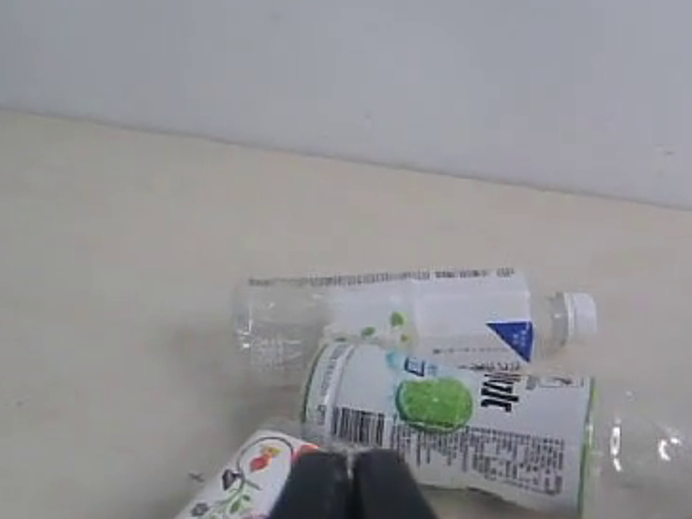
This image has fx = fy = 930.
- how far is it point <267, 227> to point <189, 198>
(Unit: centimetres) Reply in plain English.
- About 9.0 centimeters.
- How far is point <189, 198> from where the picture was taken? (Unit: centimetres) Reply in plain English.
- It's roughly 79.3 centimeters from the lens.
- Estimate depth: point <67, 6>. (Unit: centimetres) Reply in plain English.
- Close to 90.0 centimeters.
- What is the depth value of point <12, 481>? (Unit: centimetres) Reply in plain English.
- The depth is 51.7 centimeters.
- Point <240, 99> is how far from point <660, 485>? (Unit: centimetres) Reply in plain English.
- ~55.8 centimeters
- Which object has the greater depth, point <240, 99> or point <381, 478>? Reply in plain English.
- Looks like point <240, 99>.
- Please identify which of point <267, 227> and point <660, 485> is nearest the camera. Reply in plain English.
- That's point <660, 485>.
